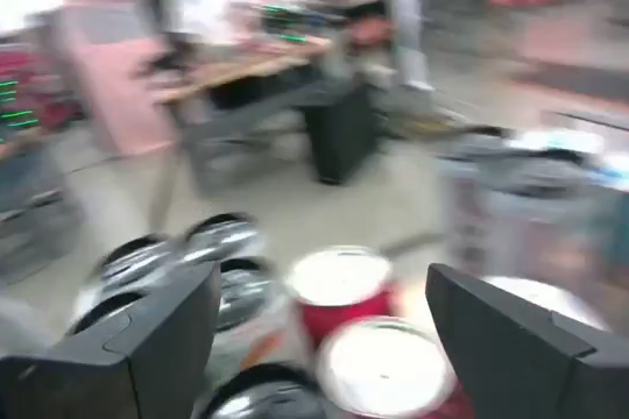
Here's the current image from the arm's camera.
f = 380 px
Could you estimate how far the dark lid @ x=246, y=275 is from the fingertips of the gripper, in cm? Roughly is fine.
10 cm
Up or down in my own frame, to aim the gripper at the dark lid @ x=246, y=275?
Down
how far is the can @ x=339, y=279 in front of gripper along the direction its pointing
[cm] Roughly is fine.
10 cm
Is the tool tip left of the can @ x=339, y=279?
Yes
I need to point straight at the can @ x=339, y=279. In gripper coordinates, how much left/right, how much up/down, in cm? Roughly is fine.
2 cm to the right, 6 cm down
